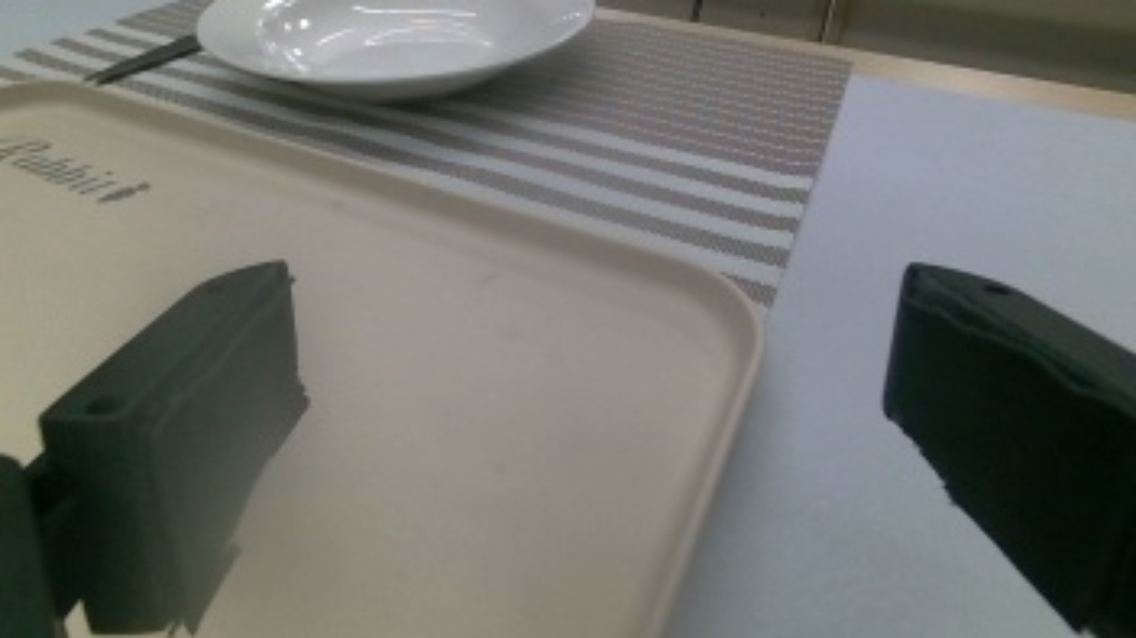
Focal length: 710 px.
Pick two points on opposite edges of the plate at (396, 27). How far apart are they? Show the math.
Physical size ≈ 19.5 cm
Opposite edges: (202, 40), (590, 15)
Size in pixels = √((590 - 202)² + (40 - 15)²) = 389 px
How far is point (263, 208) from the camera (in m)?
0.275
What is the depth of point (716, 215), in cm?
27.6
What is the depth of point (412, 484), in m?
0.177
